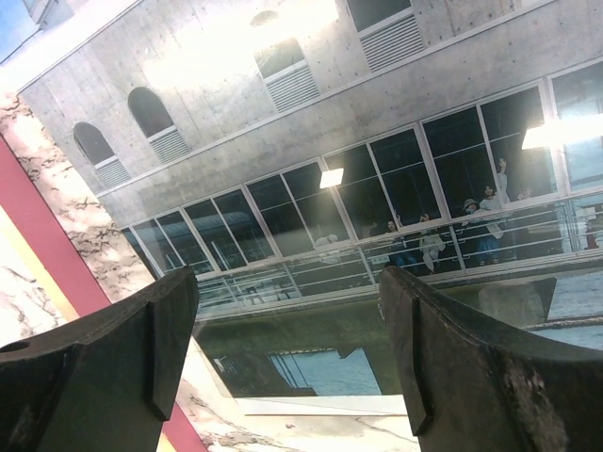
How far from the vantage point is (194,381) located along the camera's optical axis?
0.809 feet

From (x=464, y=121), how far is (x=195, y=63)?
94 millimetres

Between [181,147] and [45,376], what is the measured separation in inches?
4.20

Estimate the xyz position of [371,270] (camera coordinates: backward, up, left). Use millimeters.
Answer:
(-153, -18, -28)

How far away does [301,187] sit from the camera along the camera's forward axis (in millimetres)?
144

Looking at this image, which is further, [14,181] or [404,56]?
[14,181]

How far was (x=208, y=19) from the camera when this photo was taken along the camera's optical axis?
12.2 cm

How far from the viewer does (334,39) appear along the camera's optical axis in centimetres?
11.4

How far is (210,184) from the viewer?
156 millimetres

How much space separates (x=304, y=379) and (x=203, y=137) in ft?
0.451

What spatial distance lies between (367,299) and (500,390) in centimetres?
10.0

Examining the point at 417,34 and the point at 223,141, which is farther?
the point at 223,141

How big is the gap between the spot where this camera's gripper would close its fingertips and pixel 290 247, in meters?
0.015

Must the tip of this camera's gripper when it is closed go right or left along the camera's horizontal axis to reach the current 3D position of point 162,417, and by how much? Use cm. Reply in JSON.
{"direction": "left", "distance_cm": 3.7}

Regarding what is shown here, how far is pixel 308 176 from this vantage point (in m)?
0.140

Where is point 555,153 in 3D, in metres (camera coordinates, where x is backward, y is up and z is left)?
(-0.111, 0.023, -0.076)

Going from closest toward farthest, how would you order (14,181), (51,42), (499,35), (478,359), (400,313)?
(478,359)
(499,35)
(400,313)
(51,42)
(14,181)

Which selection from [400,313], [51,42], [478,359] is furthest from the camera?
[51,42]

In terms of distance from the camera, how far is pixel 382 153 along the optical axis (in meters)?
0.127

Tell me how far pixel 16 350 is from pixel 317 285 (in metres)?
0.113

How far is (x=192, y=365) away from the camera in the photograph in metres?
0.238

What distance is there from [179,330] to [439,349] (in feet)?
0.278

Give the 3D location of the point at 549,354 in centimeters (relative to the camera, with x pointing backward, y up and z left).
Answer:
(-6.3, -2.2, -4.2)

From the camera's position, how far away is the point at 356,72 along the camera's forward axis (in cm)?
11.7

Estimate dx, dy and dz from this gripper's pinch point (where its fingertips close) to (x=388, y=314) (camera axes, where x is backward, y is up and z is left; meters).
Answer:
(0.005, -0.014, -0.039)

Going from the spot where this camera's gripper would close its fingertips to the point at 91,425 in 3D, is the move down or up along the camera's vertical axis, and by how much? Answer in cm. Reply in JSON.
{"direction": "down", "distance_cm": 2.1}

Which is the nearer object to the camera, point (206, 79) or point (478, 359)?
point (478, 359)
